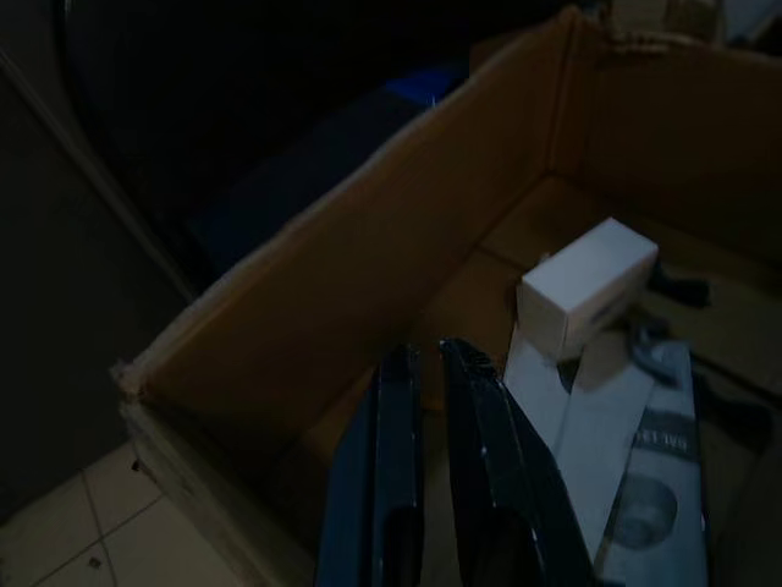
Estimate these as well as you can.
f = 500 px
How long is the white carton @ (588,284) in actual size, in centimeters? 11.2 centimeters
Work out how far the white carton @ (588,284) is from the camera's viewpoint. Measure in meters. 0.349 meters
